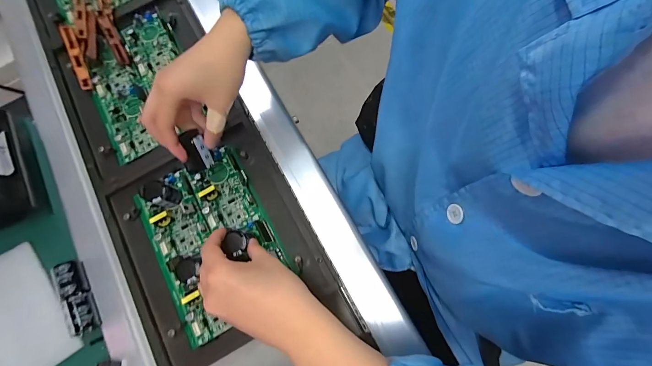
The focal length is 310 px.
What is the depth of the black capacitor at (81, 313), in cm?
37.5
